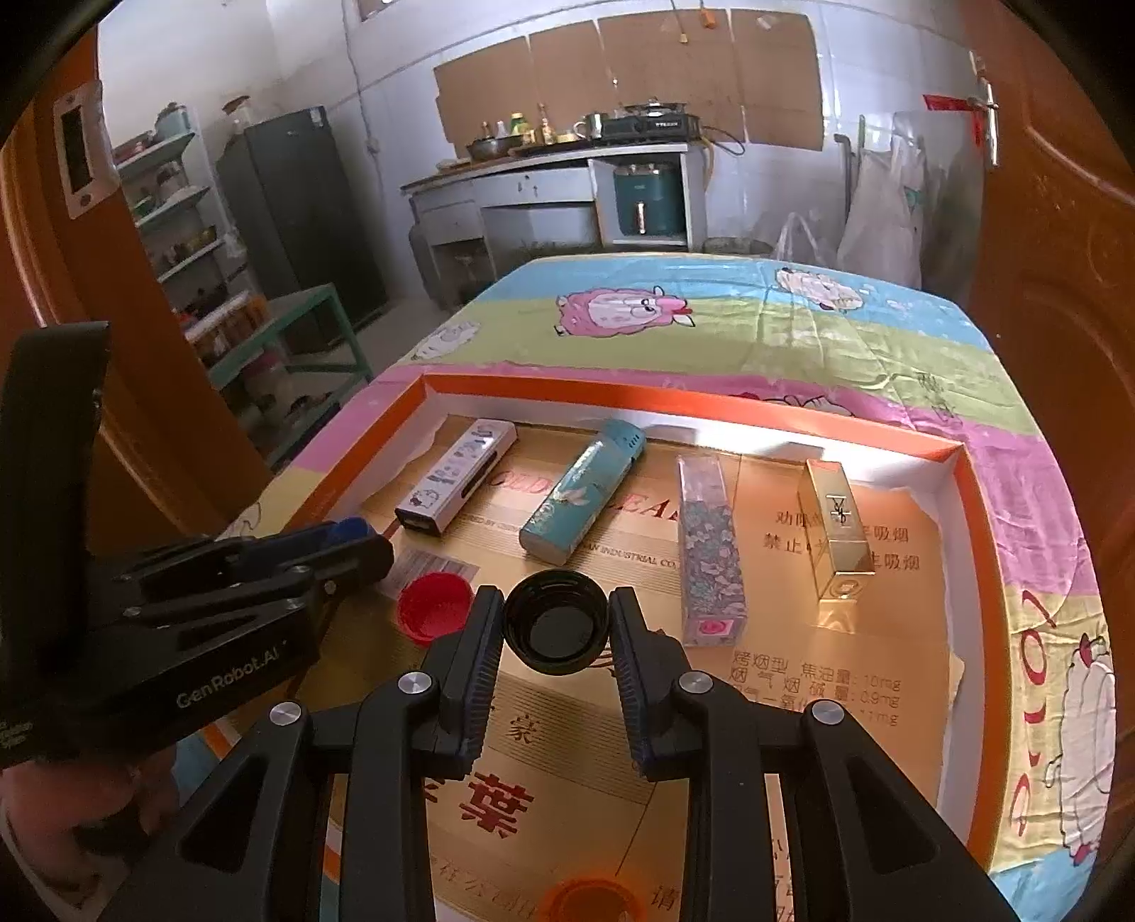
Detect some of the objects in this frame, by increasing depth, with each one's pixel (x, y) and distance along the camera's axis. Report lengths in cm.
floral lipstick tube: [715, 606], 12.8 cm
red bottle cap: [434, 605], 16.0 cm
white plastic bag: [796, 242], 87.8 cm
black gas stove: [653, 120], 101.4 cm

